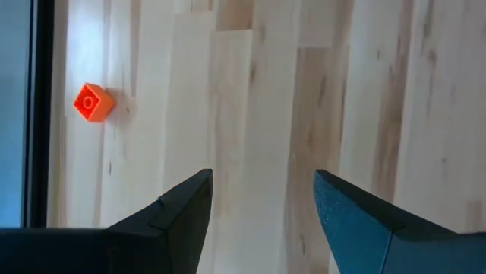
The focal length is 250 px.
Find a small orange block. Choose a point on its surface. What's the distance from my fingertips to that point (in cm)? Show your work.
Where the fingertips would meet: pixel (267, 182), depth ≈ 11.0 cm
Small orange block: pixel (93, 103), depth ≈ 27.1 cm
Forward = object depth - fingertip depth = 27.1 - 11.0 = 16.1 cm
Right of the fingertips ≈ -17.7 cm
Down from the fingertips ≈ -5.8 cm
Straight-line distance = √(forward² + right² + down²) = √(16.1² + (-17.7)² + (-5.8)²) = 24.6 cm
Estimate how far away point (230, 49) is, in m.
0.233
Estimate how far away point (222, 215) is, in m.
0.242
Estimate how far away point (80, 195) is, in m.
0.305
